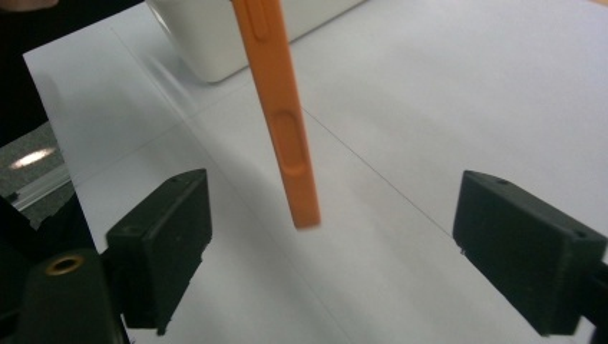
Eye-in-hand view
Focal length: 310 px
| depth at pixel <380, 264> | 0.201m |
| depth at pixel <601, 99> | 0.246m |
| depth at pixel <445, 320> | 0.179m |
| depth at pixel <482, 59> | 0.287m |
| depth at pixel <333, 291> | 0.196m |
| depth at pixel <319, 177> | 0.243m |
